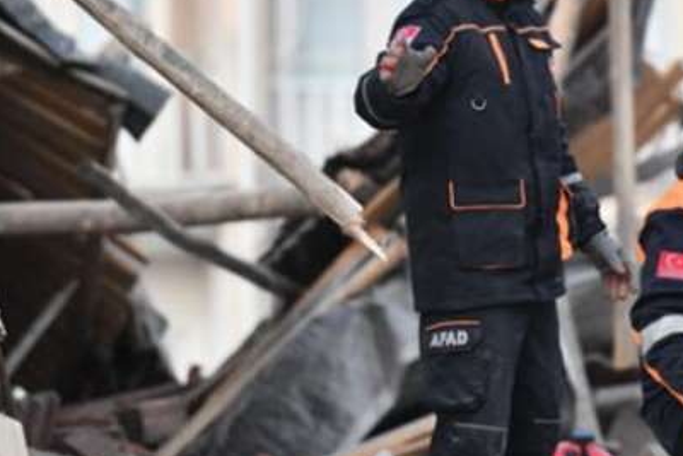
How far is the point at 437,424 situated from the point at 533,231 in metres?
0.61

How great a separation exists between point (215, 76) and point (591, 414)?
68.6ft

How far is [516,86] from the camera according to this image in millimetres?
12487

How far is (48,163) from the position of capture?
18.5 metres

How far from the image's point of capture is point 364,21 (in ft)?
136

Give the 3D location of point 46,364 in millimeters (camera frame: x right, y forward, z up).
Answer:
(-1369, 20430, -635)

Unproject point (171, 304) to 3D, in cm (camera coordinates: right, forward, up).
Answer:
(-147, 3813, -67)

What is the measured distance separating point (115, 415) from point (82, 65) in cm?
142

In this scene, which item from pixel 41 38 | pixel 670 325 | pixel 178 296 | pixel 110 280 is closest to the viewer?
pixel 670 325

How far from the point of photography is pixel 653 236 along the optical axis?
11308 mm

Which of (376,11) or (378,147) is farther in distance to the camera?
(376,11)

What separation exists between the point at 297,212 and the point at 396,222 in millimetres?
439

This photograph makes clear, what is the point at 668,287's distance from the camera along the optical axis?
11.1 m

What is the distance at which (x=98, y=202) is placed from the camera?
17888mm

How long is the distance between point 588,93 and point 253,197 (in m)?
1.99

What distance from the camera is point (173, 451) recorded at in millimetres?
17128

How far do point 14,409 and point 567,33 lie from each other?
4.51 m

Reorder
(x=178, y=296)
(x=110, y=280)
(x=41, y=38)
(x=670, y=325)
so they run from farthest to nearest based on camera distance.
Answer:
(x=178, y=296) → (x=110, y=280) → (x=41, y=38) → (x=670, y=325)

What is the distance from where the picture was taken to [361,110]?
12214mm

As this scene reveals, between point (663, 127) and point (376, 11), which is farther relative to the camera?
point (376, 11)

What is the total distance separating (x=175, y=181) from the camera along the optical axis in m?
38.2

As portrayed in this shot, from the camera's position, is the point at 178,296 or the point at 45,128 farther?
the point at 178,296

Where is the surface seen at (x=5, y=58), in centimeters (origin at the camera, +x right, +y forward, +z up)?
(-132, 1724, 66)
